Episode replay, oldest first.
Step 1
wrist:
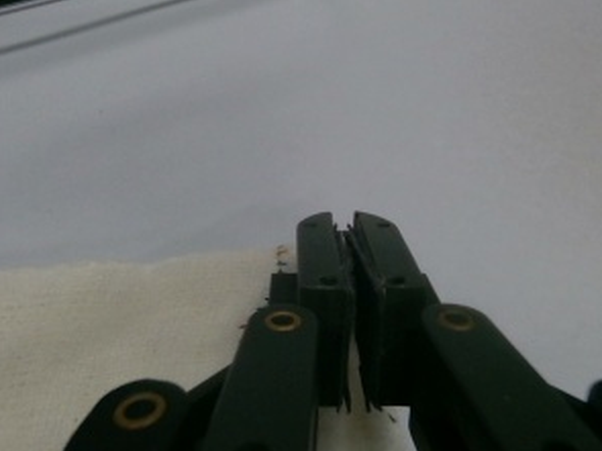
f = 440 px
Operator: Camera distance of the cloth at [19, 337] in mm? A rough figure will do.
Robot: The cloth at [19, 337] has a depth from the camera of 95 millimeters.
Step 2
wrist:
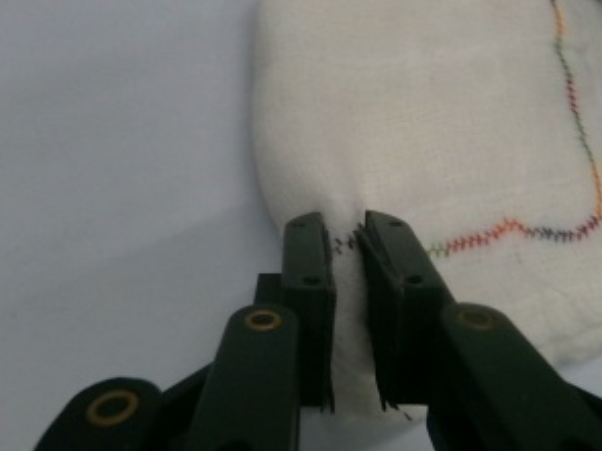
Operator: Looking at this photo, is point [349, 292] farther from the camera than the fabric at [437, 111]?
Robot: No
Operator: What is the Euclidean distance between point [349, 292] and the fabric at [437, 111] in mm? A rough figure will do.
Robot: The estimated distance from the fabric at [437, 111] to point [349, 292] is 67 millimeters.
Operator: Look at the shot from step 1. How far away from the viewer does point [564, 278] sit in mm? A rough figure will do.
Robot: Relative to the camera, point [564, 278] sits at a depth of 147 millimeters.
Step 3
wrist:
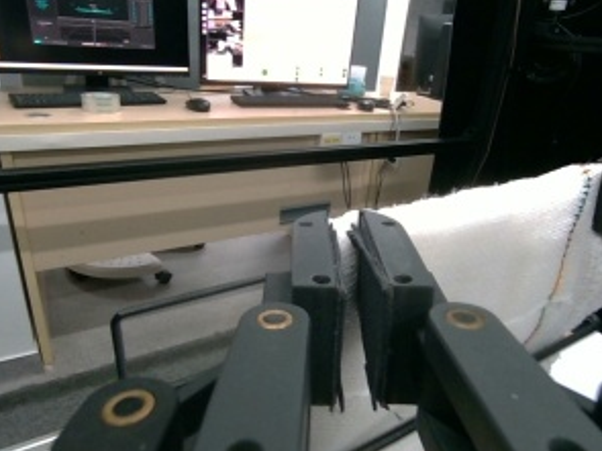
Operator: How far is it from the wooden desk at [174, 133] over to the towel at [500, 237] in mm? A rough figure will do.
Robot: The 3D distance between the wooden desk at [174, 133] and the towel at [500, 237] comes to 1178 millimeters.
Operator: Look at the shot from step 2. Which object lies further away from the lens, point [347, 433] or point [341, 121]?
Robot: Comparing point [347, 433] with point [341, 121], the object at greater depth is point [341, 121].
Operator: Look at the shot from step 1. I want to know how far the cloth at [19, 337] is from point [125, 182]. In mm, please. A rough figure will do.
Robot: As the crow flies, the cloth at [19, 337] to point [125, 182] is 60 millimeters.
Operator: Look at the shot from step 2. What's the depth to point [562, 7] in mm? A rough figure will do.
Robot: The range from the camera to point [562, 7] is 163 millimeters.
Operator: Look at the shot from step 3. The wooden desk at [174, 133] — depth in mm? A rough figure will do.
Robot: Seen from the camera, the wooden desk at [174, 133] lies at a depth of 1200 millimeters.
